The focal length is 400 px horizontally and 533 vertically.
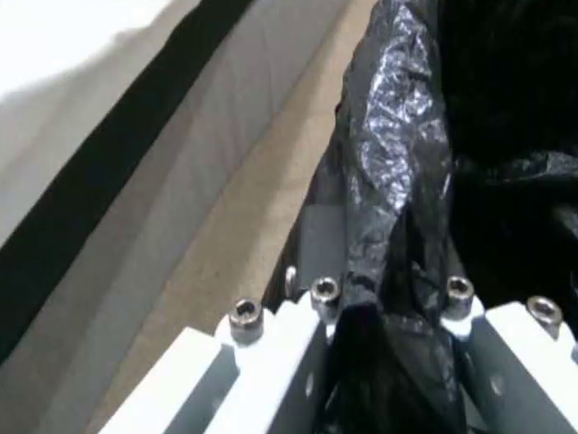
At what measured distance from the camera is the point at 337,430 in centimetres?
9.9

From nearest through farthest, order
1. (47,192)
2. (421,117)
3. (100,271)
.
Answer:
(421,117)
(47,192)
(100,271)

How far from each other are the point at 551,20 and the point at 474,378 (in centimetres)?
13.3

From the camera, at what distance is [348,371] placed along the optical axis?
3.74 inches

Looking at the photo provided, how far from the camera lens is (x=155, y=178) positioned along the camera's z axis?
51.1 centimetres

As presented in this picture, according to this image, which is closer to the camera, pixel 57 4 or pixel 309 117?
pixel 57 4

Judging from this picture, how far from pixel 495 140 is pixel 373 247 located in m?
0.128

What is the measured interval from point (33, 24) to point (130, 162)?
7.01 inches

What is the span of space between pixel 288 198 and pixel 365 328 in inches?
21.62

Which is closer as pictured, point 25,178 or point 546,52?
point 546,52

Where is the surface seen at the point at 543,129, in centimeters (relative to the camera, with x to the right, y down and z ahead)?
(12.3, -3.2, 18.1)

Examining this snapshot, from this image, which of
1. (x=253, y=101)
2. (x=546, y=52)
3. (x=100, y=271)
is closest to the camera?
(x=546, y=52)

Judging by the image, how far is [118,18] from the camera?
0.304 m

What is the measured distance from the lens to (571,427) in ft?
0.196

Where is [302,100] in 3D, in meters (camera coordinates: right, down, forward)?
(0.028, -0.170, 0.778)

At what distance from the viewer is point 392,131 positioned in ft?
0.354

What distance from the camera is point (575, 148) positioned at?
0.179 metres

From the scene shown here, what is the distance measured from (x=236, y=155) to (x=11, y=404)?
15.34 inches

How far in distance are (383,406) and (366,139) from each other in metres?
0.051

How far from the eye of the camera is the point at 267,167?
692mm

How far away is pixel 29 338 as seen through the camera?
0.385 meters

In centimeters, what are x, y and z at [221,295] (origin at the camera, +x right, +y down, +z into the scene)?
(-9.0, 8.0, 56.1)

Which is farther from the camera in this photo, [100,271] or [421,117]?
[100,271]
